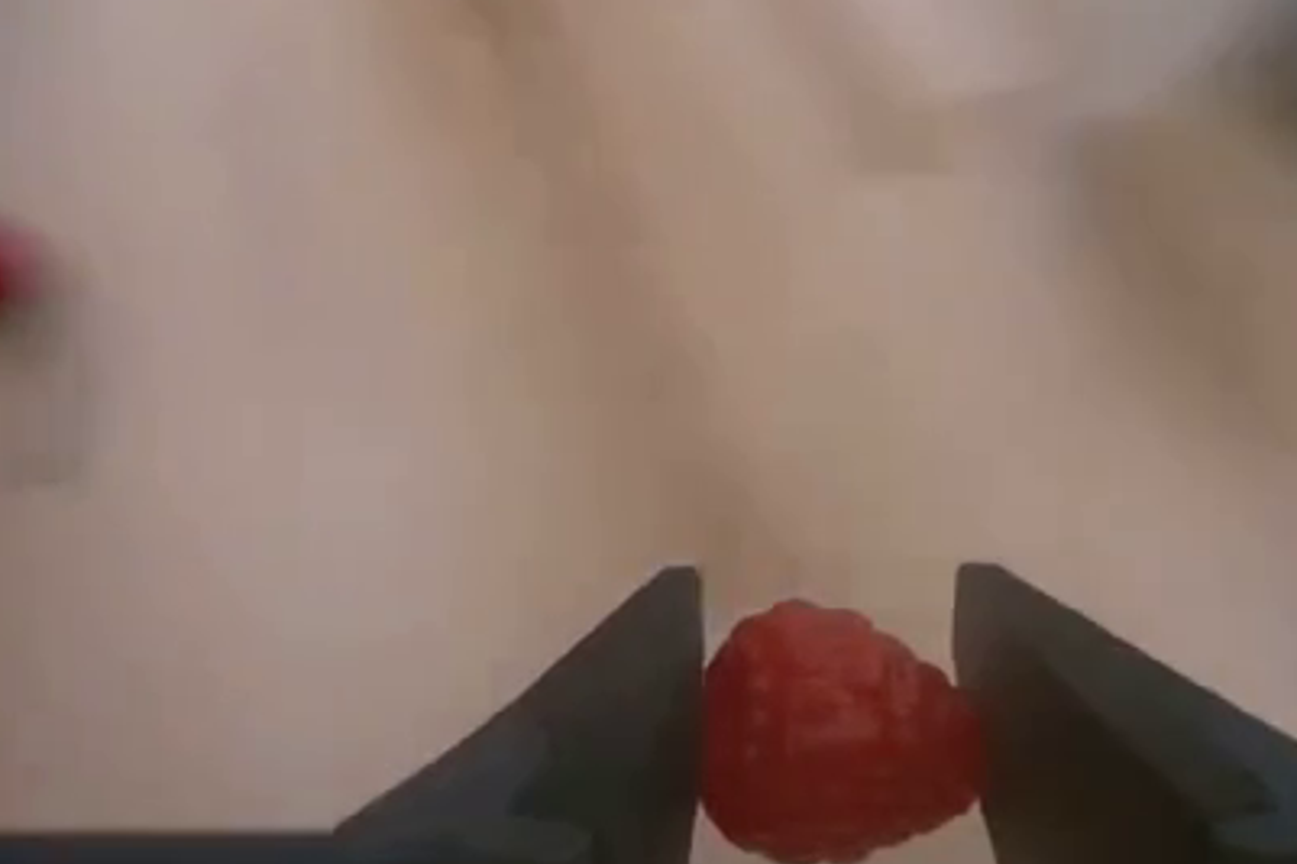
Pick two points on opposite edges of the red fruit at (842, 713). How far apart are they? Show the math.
Real span ~ 2.2 cm
Edge pixels: (842, 609), (842, 862)
Span in pixels = 862 - 609 = 253 px
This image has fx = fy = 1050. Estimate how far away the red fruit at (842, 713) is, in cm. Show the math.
Distance = focal length * real span / span in pixels = 1050 * 2.2 / 253 = 9.1 cm
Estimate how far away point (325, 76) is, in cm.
24.4
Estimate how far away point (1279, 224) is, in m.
0.29
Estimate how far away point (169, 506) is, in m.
0.18
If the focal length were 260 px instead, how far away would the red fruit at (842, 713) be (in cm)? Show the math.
Distance = focal length * real span / span in pixels = 260 * 2.2 / 253 = 2.3 cm
